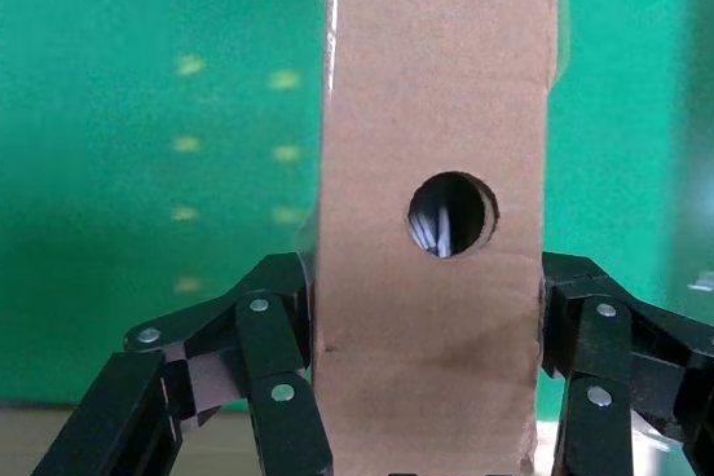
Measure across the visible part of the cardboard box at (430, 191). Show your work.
True span ≈ 4.9 cm
Edges: (321, 187), (542, 197)
Span in pixels = sqrt((542 - 321)^2 + (197 - 187)^2) = 221 px
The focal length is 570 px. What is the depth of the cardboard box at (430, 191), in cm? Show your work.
Depth = focal length * true span / span in pixels = 570 * 4.9 / 221 = 12.6 cm
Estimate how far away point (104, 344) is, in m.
0.412
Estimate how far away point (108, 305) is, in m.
0.413
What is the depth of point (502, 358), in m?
0.126
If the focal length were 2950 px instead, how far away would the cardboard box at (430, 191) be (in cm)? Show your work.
Depth = focal length * true span / span in pixels = 2950 * 4.9 / 221 = 65.4 cm
